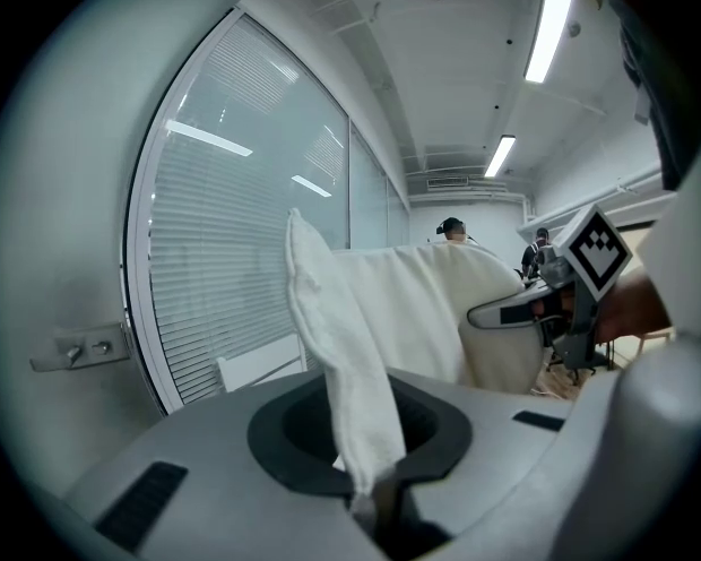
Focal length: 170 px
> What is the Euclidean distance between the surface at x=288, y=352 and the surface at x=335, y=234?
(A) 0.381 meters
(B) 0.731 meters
B
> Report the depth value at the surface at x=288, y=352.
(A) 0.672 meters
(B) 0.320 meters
A
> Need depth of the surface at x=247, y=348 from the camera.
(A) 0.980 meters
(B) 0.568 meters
B
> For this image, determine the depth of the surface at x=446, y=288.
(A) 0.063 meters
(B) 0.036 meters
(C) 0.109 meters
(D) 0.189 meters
D
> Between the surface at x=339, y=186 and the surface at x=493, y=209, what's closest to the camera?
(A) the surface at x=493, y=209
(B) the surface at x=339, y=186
B
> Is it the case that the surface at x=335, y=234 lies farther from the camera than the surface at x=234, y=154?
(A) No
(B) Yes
B
